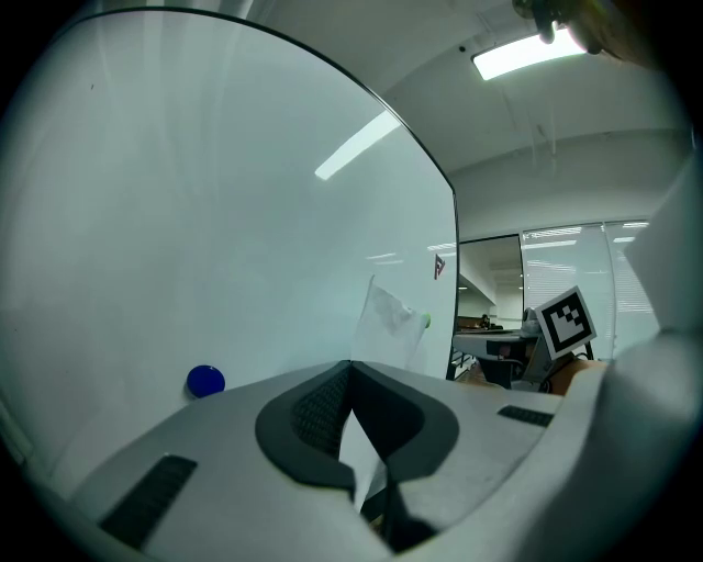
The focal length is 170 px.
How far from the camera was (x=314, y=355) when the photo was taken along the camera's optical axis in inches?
6.09

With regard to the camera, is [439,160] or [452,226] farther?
[439,160]

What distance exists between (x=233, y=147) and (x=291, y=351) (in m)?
0.195

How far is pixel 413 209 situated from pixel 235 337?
32.9cm

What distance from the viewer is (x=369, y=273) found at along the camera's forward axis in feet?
0.677

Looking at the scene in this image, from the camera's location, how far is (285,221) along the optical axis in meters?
0.140

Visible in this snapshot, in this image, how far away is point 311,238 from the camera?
0.157 meters

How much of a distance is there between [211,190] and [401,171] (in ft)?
0.982

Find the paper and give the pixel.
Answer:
(390,319)

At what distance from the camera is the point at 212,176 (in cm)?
9.8

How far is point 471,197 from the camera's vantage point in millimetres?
2013

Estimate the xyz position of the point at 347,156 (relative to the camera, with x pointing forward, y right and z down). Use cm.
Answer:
(18.9, -0.5, -16.6)

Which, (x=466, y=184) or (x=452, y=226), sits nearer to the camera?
(x=452, y=226)

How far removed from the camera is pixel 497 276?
2.125 meters

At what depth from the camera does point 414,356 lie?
10.81 inches

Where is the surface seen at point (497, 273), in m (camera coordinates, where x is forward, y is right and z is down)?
(2.119, 2.297, -0.116)

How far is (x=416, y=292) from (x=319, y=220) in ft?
0.678

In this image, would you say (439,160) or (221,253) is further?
(439,160)
